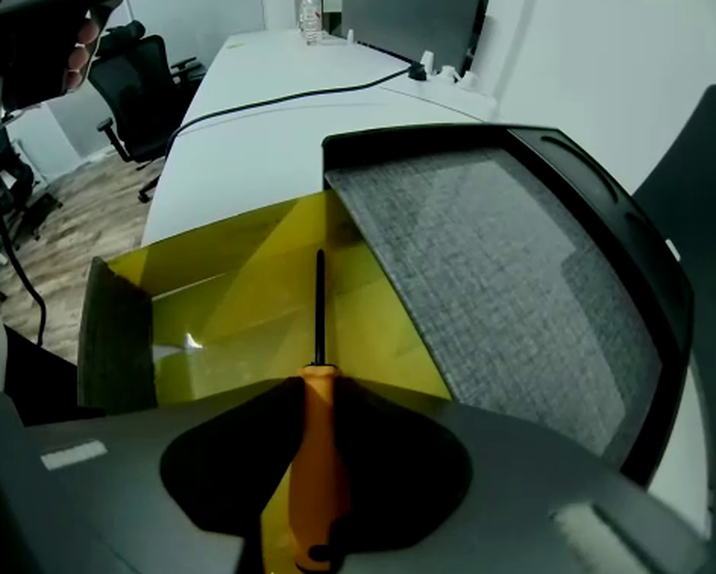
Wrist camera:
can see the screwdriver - yes
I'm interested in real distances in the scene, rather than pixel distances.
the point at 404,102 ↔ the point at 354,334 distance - 39.3 centimetres
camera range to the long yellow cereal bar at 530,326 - not visible
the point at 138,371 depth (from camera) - 9.0 centimetres
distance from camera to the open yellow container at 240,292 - 13.4 centimetres
